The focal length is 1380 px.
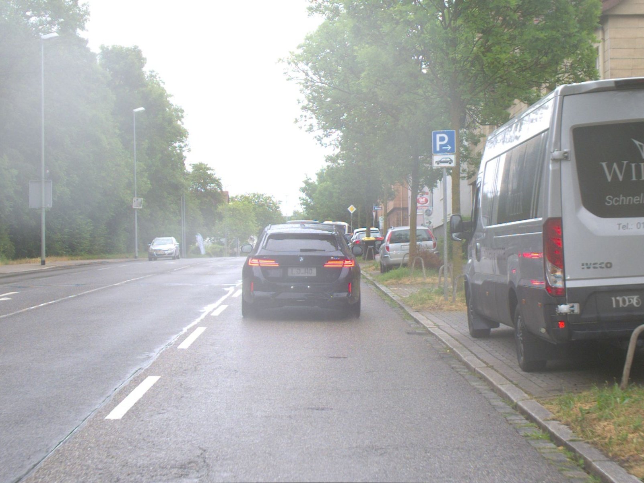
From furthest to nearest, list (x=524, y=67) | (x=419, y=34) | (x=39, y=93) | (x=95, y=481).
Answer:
(x=39, y=93) > (x=524, y=67) > (x=419, y=34) > (x=95, y=481)

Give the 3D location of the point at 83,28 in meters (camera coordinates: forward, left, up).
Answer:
(69.46, 12.03, 10.66)

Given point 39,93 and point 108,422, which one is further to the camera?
point 39,93

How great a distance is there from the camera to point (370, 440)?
9872 millimetres

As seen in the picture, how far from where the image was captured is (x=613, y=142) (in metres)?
11.9

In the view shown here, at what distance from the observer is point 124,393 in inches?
475

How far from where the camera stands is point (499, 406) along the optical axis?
1175 centimetres

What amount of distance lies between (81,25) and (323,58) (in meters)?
36.8

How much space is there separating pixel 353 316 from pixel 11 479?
12976 millimetres

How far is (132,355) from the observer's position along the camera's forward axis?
15509 millimetres

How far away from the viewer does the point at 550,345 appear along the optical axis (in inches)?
524

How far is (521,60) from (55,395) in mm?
14596

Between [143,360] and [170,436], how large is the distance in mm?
5141

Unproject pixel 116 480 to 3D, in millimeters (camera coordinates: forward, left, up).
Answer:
(8116, 1209, -1397)

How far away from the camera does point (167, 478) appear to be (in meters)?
8.29

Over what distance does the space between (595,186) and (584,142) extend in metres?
0.38

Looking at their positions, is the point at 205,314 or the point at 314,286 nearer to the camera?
the point at 314,286

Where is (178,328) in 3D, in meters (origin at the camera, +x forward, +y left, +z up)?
(19.71, 2.05, -1.23)

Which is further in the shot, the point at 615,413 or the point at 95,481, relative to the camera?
the point at 615,413

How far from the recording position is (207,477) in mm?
8269

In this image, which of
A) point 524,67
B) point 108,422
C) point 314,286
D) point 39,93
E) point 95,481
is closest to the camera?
point 95,481

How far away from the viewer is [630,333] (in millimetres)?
11719

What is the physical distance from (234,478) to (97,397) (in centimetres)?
368
